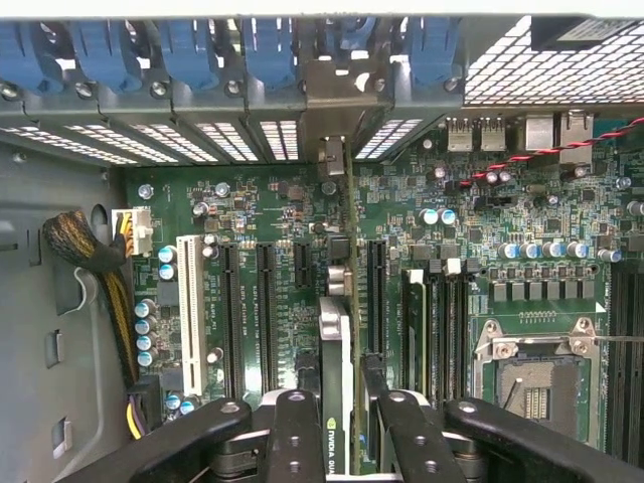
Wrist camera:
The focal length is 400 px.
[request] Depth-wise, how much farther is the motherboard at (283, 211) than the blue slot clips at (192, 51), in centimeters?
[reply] 12.6
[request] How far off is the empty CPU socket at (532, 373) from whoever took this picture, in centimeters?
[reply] 23.0
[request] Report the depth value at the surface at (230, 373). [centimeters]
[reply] 22.3
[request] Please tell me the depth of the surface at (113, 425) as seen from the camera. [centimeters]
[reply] 20.6
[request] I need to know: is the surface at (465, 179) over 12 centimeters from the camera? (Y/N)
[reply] Y
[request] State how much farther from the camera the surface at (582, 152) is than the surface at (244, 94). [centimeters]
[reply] 8.6
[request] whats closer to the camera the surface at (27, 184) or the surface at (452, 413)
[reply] surface at (452, 413)
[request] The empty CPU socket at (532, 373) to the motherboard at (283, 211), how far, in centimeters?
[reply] 17.3
